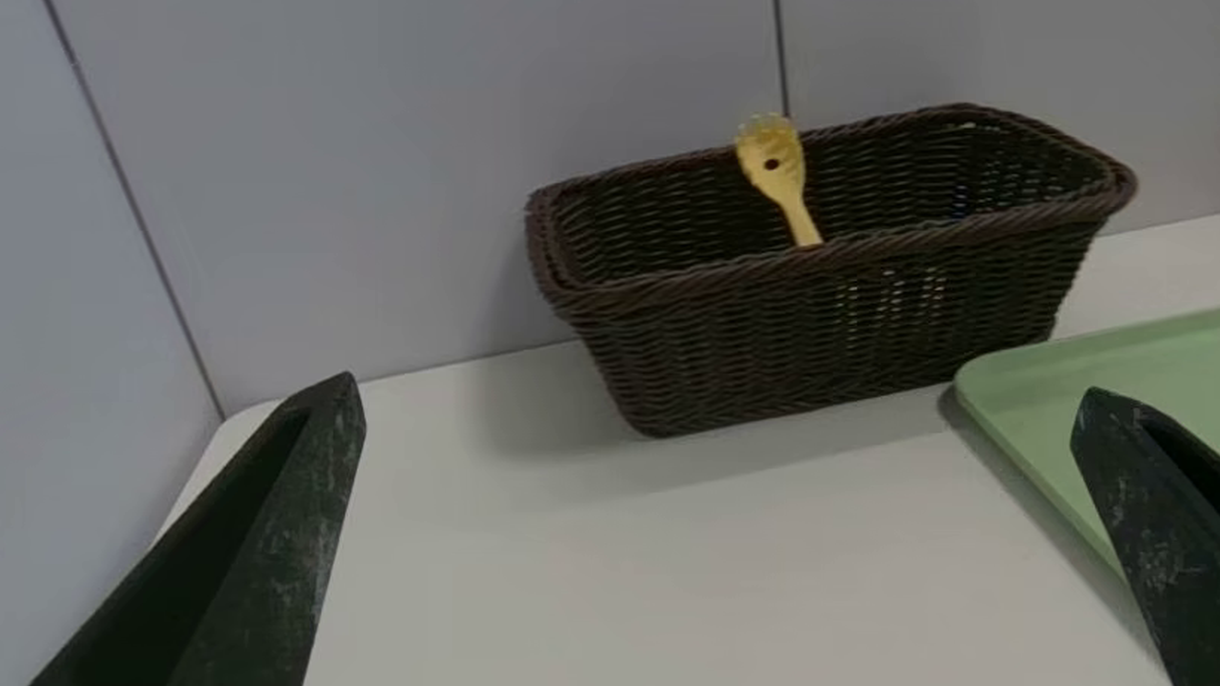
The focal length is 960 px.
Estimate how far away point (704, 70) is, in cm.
58.2
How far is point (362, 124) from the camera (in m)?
0.570
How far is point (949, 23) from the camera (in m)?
0.584
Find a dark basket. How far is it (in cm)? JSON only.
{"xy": [744, 326], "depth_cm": 46.1}
